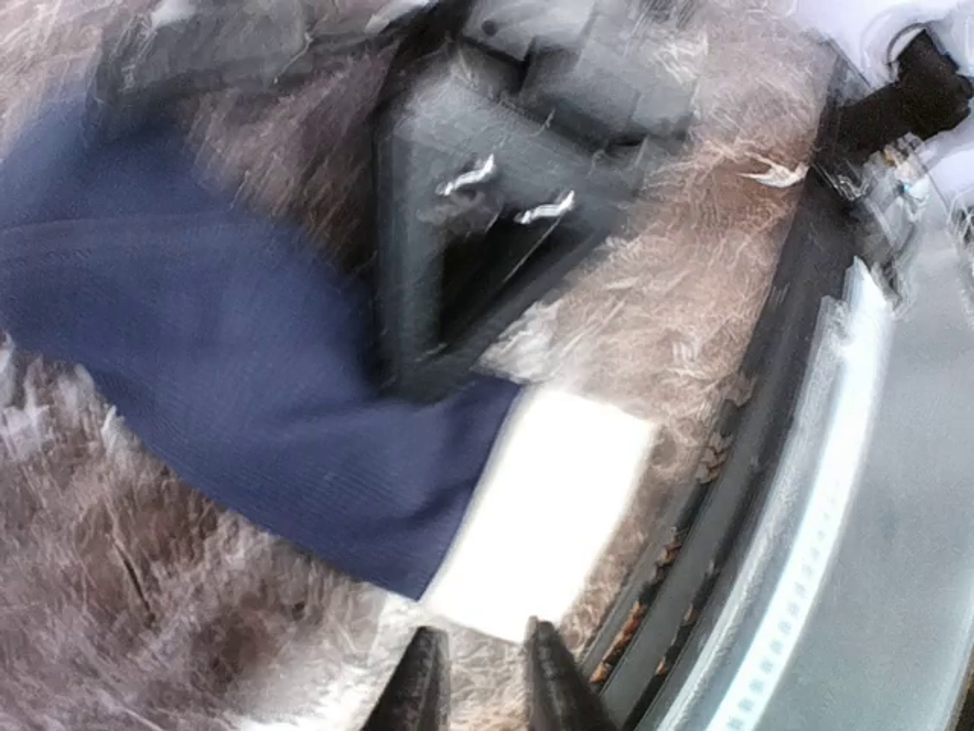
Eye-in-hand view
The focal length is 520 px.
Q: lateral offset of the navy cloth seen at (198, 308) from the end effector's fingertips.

8.2 cm left

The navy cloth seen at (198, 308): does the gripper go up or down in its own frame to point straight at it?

Up

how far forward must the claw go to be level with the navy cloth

Around 6.9 cm

